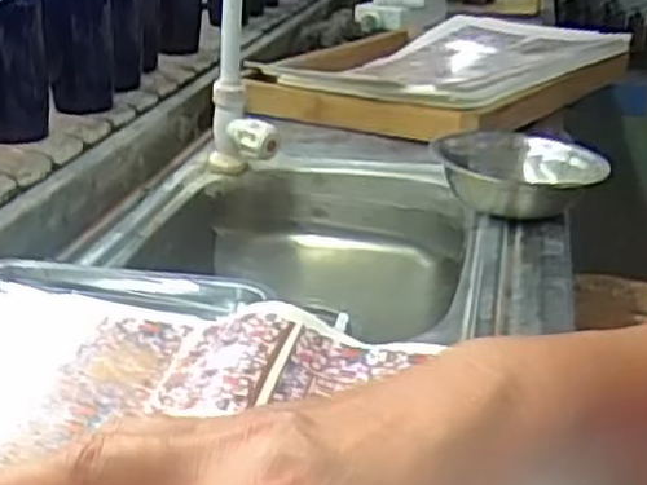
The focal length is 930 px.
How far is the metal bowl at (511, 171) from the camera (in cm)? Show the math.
Edges: (435, 154), (610, 165)
Physical size ≈ 17.1 cm
Size in the image = sqrt((610 - 435)^2 + (165 - 154)^2) = 175 px
Distance from the camera = focal length * physical size / size in the image = 930 * 17.1 / 175 = 90.9 cm
